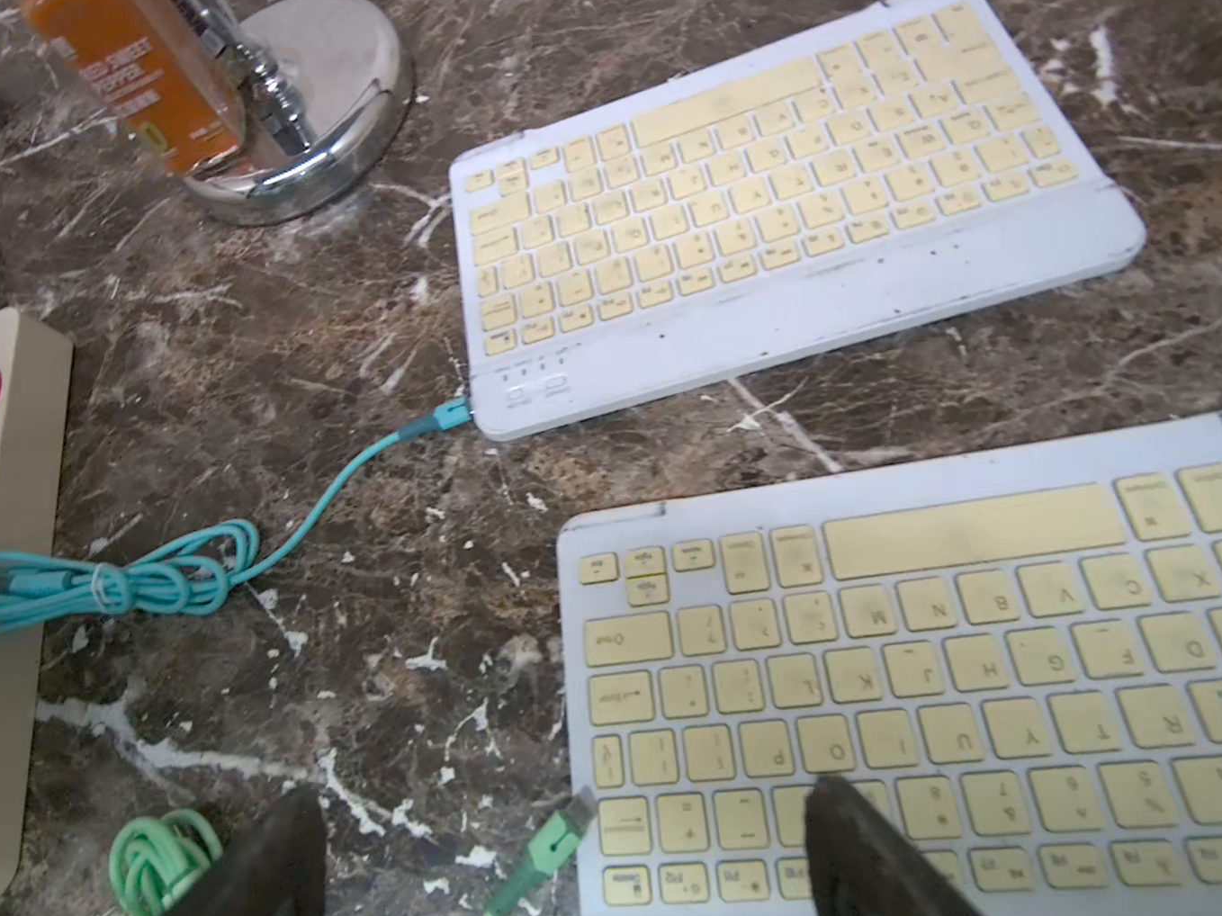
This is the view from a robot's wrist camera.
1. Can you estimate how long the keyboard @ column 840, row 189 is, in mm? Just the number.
246
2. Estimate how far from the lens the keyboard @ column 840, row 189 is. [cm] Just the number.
24.1
